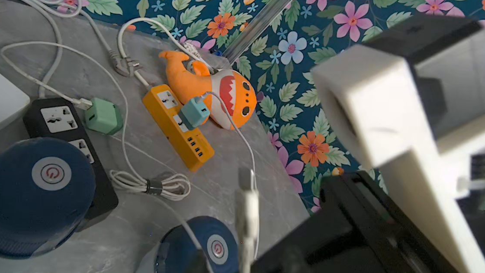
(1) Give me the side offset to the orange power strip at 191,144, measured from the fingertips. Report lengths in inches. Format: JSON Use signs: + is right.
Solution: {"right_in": -4.1}
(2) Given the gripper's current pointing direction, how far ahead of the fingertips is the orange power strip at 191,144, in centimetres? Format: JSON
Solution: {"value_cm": 35.6}
